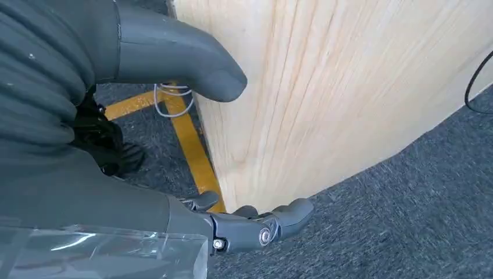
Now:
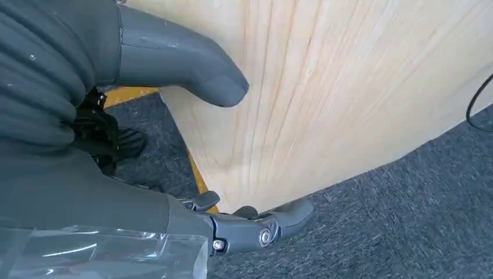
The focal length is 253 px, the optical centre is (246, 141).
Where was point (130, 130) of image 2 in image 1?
[128, 144]
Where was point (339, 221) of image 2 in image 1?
[345, 219]
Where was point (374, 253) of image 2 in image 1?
[383, 249]
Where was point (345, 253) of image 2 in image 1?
[354, 251]
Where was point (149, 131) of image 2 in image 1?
[147, 144]
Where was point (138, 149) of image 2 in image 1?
[137, 163]
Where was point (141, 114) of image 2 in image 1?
[138, 128]
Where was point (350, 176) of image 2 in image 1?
[352, 175]
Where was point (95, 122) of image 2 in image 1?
[101, 130]
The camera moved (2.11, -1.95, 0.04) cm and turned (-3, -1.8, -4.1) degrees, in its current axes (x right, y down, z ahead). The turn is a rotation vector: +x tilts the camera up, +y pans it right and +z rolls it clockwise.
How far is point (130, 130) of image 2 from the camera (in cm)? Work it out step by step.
Match in image 1: (128, 144)
Lens distortion: small
Corrected for the turn = (128, 144) rotated by (3, 1.8, 4.1) degrees = (138, 123)
Disparity in x = 138 - 130 = 8 px, too small to triangulate
Depth by eye ≈ 69.5 cm
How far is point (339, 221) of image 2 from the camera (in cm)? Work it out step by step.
Match in image 1: (345, 219)
Lens distortion: small
Corrected for the turn = (345, 219) rotated by (3, 1.8, 4.1) degrees = (347, 213)
Disparity in x = 347 - 339 = 8 px, too small to triangulate
Depth by eye ≈ 63.5 cm
